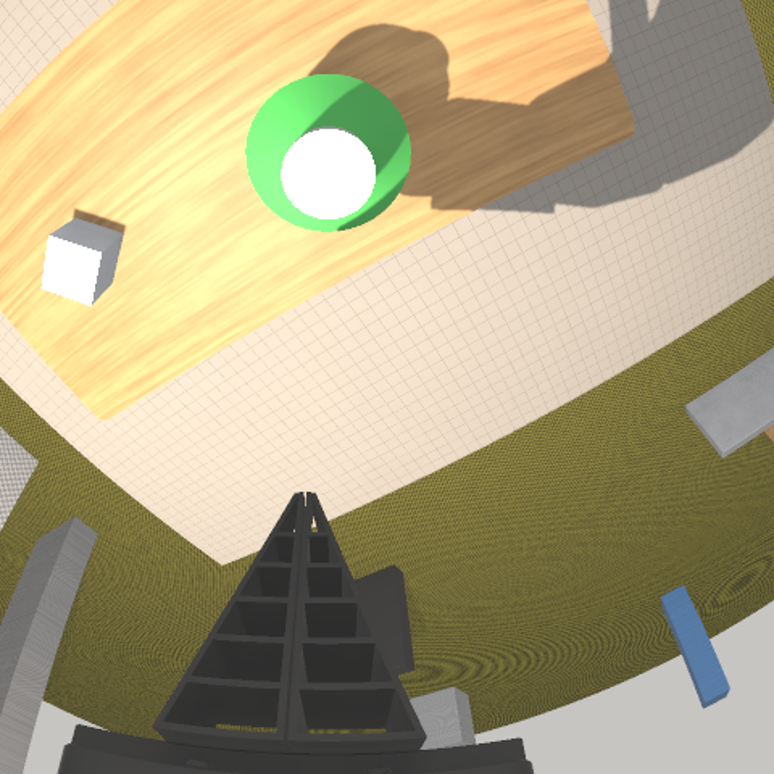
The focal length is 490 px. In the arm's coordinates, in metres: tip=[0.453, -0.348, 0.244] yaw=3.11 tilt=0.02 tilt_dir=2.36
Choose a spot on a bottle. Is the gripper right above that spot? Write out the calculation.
Bottle: at (328, 155)
Going straight down, the gripper lands at: (317, 252)
Offset right in the image ≈ 0.008 m
Offset up in the image ≈ 0.091 m
Image right, in the arm's axes = (cos(yaw), sin(yaw)) = (cos(3.11), sin(3.11)) = (-1.000, 0.032)
Image up, in the arm's axes = (-sin(yaw), cos(yaw)) = (-0.032, -1.000)
Move = offset right × image right + offset up × image up = 0.008 × (-1.000, 0.032) + 0.091 × (-0.032, -1.000) = (-0.011, -0.091) m
Goal = tip + move = (0.453, -0.348) + (-0.011, -0.091) = (0.442, -0.439) m
Length of the move = √((-0.011)² + (-0.091)²) = 0.092 m
Lined up (within 0.02 m)? 0.092 ≥ 0.02, so no
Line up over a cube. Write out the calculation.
Cube: at (81, 260)
Going straight down, the gripper lands at: (317, 252)
Offset right in the image ≈ -0.157 m
Offset up in the image ≈ 0.019 m
Image right, in the arm's axes = (cos(yaw), sin(yaw)) = (cos(3.11), sin(3.11)) = (-1.000, 0.032)
Image up, in the arm's axes = (-sin(yaw), cos(yaw)) = (-0.032, -1.000)
Move = offset right × image right + offset up × image up = -0.157 × (-1.000, 0.032) + 0.019 × (-0.032, -1.000) = (0.156, -0.024) m
Goal = tip + move = (0.453, -0.348) + (0.156, -0.024) = (0.609, -0.372) m
Length of the move = √(0.156² + (-0.024)²) = 0.158 m
Lined up before the move (within 0.02 m)? 0.158 ≥ 0.02, so no
